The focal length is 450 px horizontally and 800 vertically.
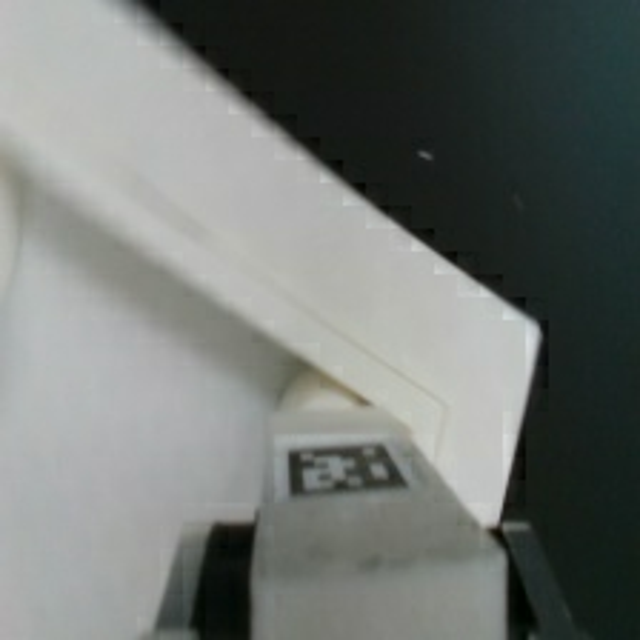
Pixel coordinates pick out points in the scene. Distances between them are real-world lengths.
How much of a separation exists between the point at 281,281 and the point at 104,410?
68 mm

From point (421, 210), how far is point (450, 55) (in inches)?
1.13

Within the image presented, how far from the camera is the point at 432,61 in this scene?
0.144 metres

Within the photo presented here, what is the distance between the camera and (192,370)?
0.144 m

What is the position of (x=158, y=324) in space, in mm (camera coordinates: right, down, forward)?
(-52, 2, 143)

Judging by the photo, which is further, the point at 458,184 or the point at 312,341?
the point at 458,184

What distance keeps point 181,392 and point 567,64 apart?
13.8 centimetres

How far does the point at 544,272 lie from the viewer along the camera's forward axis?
152 millimetres

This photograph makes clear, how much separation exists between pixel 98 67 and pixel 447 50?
10.1cm

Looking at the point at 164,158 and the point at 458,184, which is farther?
the point at 458,184

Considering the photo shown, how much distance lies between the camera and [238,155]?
0.376ft

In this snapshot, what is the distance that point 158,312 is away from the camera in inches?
5.60

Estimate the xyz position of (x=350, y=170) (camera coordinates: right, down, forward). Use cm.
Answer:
(0.8, -2.6, 14.4)

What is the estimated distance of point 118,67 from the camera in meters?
0.114

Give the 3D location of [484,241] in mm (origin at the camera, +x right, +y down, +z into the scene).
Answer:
(53, -14, 149)

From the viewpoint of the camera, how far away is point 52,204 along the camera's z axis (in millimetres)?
138

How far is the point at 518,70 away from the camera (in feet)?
0.480

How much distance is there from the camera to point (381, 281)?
118 millimetres

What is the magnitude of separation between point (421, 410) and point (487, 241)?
48mm

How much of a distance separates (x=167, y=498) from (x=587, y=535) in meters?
0.145

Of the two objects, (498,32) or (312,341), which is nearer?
(312,341)
